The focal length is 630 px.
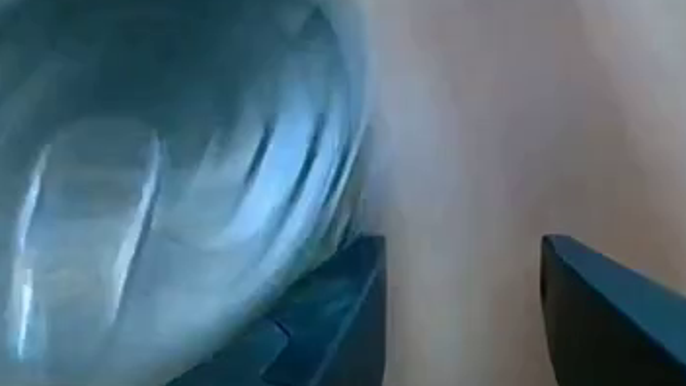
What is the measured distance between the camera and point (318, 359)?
0.066m

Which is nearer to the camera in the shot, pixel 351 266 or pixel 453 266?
pixel 351 266

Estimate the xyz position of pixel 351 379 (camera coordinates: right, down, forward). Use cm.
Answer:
(0.1, 2.1, 7.5)

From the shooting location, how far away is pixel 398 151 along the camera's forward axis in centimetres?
12.5

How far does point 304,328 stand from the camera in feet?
0.238

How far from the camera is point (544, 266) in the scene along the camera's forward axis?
10.0cm

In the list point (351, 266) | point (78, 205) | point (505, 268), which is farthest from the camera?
point (78, 205)

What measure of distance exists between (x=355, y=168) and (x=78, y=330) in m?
0.060

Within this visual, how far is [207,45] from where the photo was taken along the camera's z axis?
0.485 feet

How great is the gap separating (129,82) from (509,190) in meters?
0.089

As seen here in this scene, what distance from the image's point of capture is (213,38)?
5.84 inches

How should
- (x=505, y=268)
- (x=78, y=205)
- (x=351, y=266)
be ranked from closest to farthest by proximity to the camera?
(x=351, y=266) < (x=505, y=268) < (x=78, y=205)

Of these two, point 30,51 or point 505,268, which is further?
point 30,51

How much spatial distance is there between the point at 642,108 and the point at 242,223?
0.081 metres

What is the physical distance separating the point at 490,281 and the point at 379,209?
2.5 centimetres

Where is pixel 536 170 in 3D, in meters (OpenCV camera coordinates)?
(0.037, -0.004, 0.118)

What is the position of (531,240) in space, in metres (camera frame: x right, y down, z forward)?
(0.034, 0.009, 0.113)

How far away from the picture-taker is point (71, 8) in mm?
152

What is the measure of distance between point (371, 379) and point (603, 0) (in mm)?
94

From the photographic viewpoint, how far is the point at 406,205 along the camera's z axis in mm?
120

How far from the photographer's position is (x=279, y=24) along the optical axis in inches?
5.68

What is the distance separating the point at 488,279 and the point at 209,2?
0.092 m

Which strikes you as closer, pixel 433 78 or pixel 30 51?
pixel 433 78
